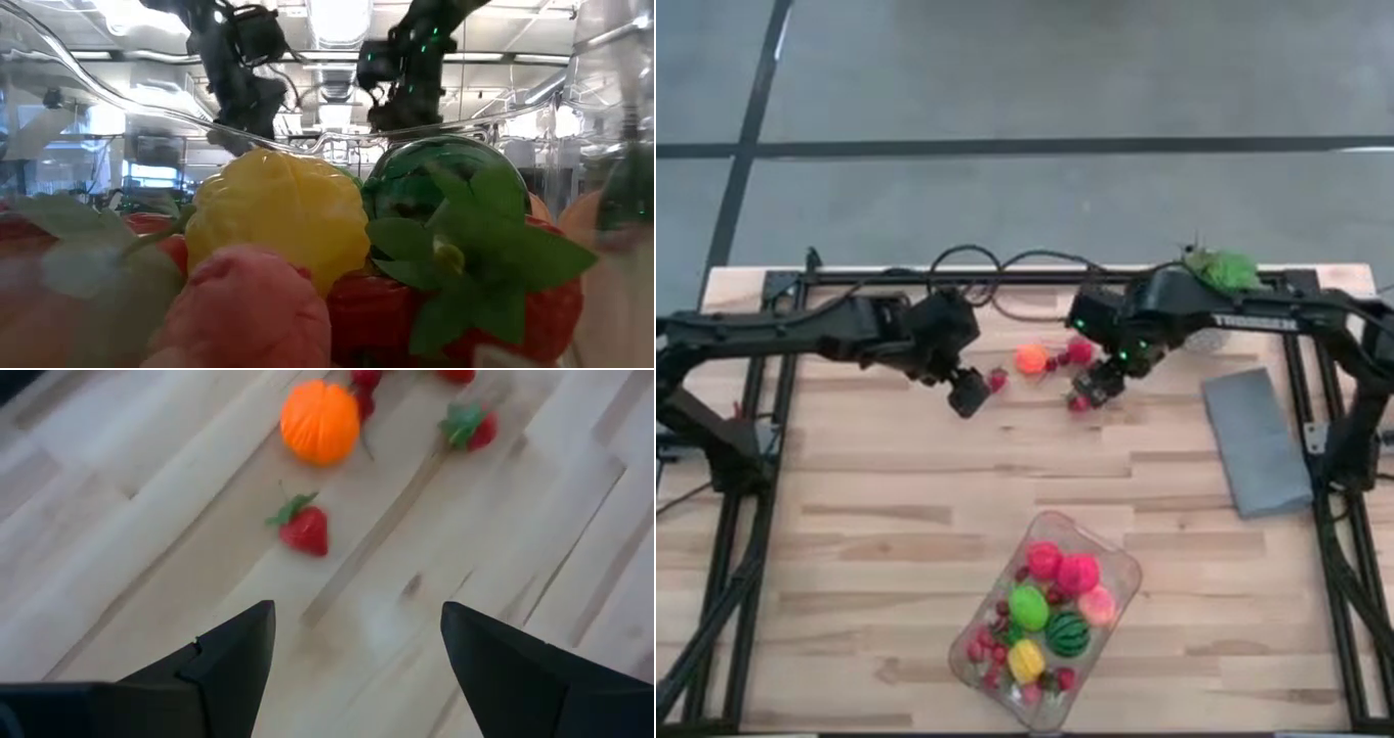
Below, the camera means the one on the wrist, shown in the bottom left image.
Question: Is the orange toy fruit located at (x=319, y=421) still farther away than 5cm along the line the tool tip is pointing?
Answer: Yes

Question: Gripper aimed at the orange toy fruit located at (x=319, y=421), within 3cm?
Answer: No

